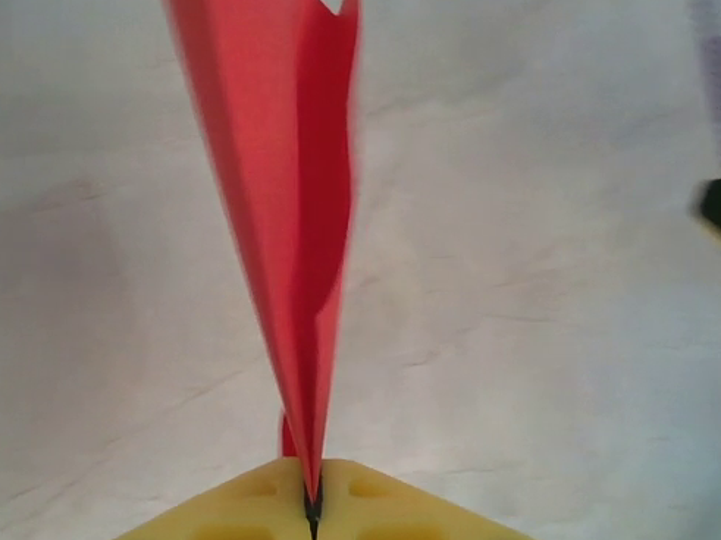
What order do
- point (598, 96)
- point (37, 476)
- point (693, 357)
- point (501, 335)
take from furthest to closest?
point (693, 357)
point (598, 96)
point (501, 335)
point (37, 476)

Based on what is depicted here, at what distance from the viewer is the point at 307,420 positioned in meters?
0.088

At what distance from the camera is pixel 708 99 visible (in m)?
0.579

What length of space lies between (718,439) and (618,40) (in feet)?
1.107

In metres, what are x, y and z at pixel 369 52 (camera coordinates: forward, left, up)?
(0.289, -0.004, 0.109)

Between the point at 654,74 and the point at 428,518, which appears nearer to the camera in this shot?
the point at 428,518

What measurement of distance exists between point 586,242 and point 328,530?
371 millimetres

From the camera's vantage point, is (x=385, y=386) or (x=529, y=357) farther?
(x=529, y=357)

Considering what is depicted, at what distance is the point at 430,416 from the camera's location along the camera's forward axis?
0.944 feet

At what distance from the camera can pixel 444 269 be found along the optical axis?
0.306 m

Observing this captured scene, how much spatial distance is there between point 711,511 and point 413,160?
0.395 metres

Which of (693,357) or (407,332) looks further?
(693,357)

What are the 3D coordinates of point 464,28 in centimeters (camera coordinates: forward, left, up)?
(34.3, -6.0, 14.1)

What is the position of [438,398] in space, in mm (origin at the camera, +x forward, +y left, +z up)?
(292, -38, -64)

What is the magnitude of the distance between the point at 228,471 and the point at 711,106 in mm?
583

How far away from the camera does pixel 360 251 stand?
0.269 meters

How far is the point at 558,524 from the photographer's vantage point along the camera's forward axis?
1.132 feet

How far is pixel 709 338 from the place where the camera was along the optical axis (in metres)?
0.516

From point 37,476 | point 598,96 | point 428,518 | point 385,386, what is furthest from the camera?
point 598,96

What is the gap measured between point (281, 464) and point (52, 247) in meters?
0.137

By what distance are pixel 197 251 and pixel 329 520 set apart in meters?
0.162

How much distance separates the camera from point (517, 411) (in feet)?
1.089

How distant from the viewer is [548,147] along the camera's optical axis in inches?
15.15
